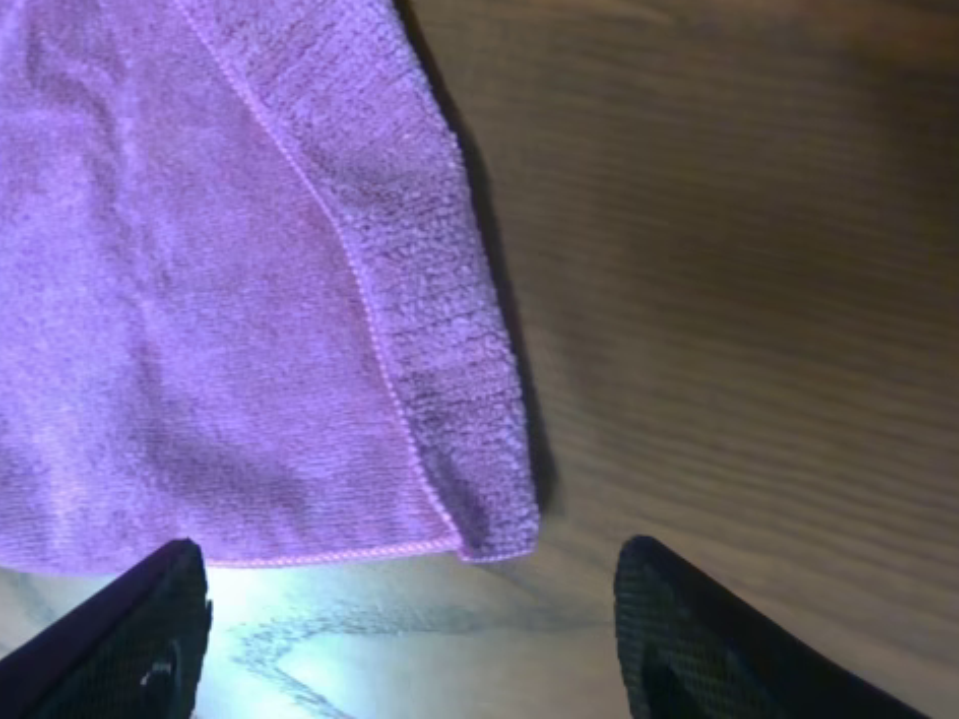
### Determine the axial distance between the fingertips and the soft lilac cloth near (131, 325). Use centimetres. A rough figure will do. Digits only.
13

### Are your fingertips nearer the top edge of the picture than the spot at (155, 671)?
yes

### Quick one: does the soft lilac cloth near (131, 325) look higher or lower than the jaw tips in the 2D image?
higher

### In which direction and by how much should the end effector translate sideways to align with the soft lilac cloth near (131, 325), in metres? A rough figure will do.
left 0.09

